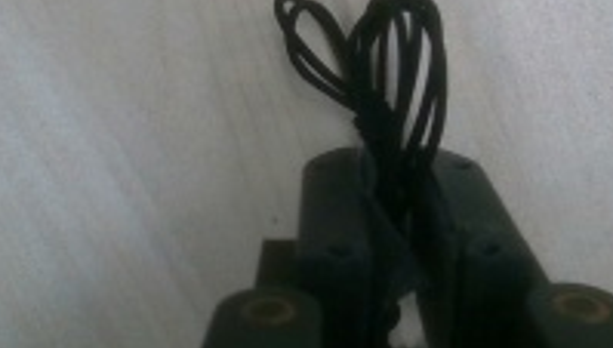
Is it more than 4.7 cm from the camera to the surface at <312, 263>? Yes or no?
Yes.
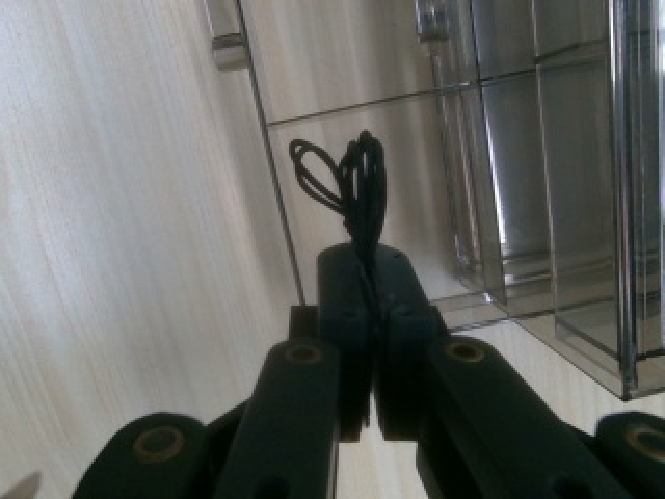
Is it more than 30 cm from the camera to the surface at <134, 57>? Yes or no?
No.
